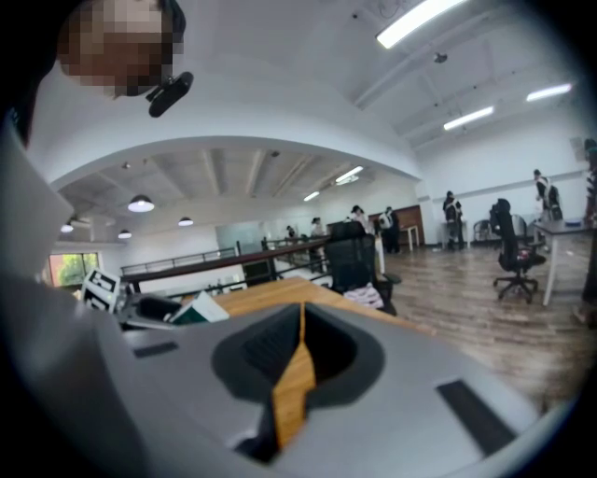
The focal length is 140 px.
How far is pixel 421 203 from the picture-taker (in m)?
3.720

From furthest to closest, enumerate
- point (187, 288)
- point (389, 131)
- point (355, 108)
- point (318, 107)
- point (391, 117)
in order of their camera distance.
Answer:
point (187, 288) → point (389, 131) → point (391, 117) → point (355, 108) → point (318, 107)

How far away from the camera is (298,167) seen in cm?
471.7

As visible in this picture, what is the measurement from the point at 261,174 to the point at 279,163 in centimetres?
95.1

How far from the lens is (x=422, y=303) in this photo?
138.0 centimetres

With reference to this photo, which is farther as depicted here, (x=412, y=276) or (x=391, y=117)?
(x=391, y=117)

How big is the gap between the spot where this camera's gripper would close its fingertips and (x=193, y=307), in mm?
210

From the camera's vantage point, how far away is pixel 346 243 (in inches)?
52.46

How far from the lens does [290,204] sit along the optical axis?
645.1 centimetres

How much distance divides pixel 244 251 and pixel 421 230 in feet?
23.148

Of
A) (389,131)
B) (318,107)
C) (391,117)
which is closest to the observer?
(318,107)

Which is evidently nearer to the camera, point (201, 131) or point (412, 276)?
point (201, 131)

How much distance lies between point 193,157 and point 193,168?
634mm

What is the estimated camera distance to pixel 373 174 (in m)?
5.127

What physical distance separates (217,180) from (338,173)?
474.9 centimetres

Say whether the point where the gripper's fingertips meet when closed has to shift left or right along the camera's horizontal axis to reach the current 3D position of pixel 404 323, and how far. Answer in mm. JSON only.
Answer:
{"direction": "right", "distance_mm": 360}

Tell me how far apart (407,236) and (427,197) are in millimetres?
1576

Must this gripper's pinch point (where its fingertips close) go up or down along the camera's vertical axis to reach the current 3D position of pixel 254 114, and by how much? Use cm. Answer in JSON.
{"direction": "up", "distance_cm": 142.9}

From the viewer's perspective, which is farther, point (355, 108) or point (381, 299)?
point (355, 108)

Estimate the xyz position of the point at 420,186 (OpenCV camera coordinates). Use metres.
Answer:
(3.824, -1.531, 3.612)

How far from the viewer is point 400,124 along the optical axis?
2722 mm

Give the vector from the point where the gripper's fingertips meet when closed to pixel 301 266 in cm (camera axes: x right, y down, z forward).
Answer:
(0.7, 30.9, 141.0)

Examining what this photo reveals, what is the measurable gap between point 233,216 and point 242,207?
1.842 feet

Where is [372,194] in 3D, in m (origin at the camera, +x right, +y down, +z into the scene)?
(2.935, -1.616, 5.348)

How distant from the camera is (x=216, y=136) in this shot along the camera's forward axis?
1.103 meters

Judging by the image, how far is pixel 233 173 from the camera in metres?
4.758

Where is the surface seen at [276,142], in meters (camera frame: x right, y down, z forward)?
(-0.290, -1.049, 1.435)
